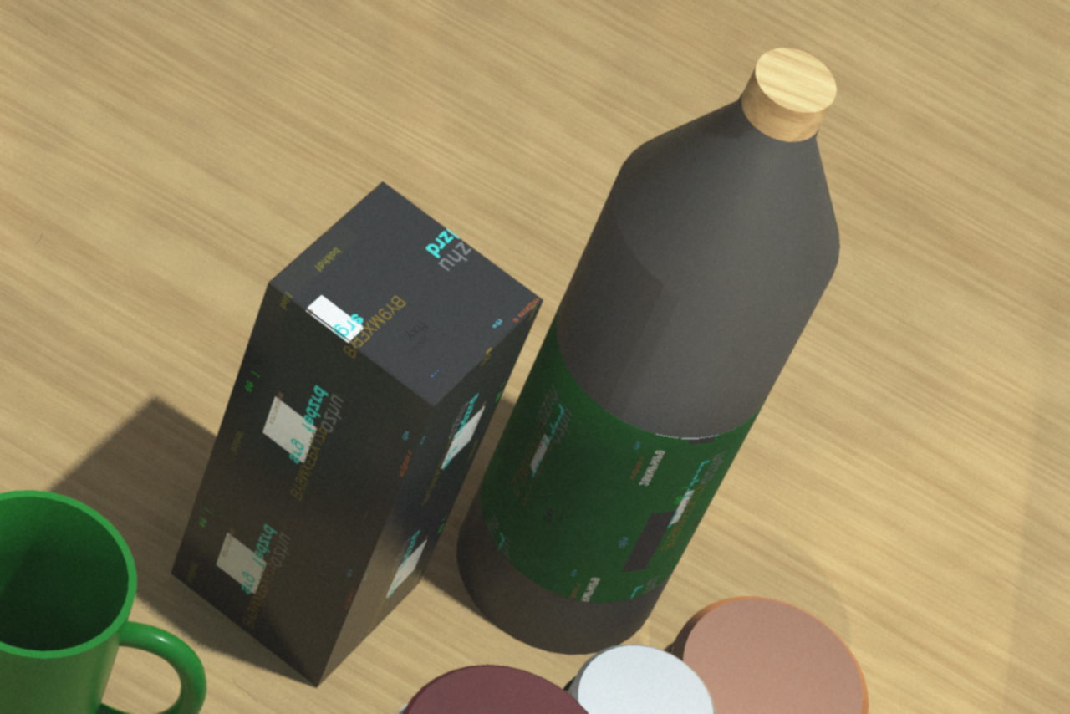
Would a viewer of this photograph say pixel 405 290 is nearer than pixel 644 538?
Yes

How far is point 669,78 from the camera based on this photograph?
1.626 meters

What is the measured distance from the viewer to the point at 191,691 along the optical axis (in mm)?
1266

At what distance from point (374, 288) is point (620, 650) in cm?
16.7

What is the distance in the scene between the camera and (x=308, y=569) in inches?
51.96

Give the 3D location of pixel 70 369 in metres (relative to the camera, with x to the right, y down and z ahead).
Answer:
(-0.195, 0.005, 1.426)

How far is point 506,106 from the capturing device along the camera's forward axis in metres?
1.586

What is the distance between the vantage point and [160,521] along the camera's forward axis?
4.568ft

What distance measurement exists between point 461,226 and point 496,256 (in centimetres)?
2.1

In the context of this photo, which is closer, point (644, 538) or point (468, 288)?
point (468, 288)

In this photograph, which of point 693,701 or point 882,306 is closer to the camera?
point 693,701

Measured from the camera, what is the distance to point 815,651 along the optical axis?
4.585ft

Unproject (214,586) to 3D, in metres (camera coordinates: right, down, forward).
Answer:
(-0.129, 0.092, 1.364)

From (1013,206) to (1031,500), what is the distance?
176mm

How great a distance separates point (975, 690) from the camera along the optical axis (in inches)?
57.18

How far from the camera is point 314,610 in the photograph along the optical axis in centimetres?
133.3

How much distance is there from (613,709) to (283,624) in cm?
16.0
